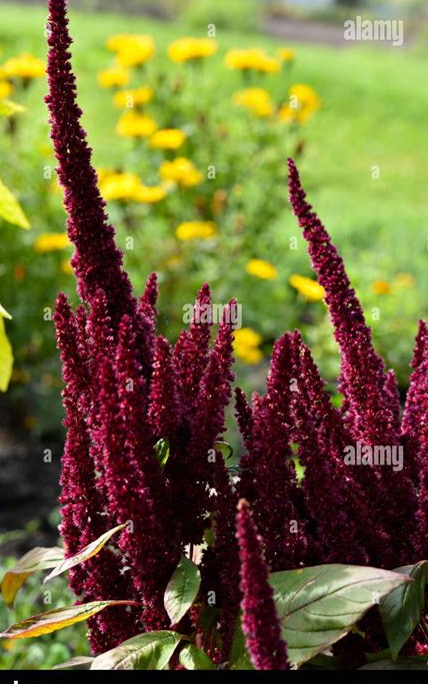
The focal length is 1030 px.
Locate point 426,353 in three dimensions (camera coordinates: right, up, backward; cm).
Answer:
(25, -1, -123)

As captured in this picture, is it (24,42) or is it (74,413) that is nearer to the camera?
(74,413)

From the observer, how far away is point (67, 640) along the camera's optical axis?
2903 mm

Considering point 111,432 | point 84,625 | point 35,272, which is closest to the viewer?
point 111,432

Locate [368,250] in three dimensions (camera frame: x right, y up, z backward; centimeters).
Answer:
(98, 58, -654)

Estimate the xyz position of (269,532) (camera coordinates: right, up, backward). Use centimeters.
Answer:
(6, -21, -116)

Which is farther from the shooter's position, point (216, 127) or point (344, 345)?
point (216, 127)

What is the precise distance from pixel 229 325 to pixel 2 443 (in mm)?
3237

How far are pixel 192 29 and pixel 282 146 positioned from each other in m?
12.3

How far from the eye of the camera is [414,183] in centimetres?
1038

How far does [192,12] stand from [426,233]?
496 inches

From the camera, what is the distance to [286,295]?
541cm

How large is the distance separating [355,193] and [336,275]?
8.74 m

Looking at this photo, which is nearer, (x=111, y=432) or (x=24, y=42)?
(x=111, y=432)

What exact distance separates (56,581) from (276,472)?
2.09 metres

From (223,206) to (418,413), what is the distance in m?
3.68

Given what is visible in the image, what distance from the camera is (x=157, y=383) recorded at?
113cm

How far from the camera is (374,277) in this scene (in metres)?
4.73

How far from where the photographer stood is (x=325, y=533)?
117cm

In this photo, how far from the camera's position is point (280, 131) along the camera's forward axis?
559 cm

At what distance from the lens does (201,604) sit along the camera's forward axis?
4.04ft

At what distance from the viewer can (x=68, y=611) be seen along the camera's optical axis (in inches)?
46.0

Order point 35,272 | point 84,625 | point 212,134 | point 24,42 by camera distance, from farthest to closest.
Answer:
point 24,42, point 212,134, point 35,272, point 84,625
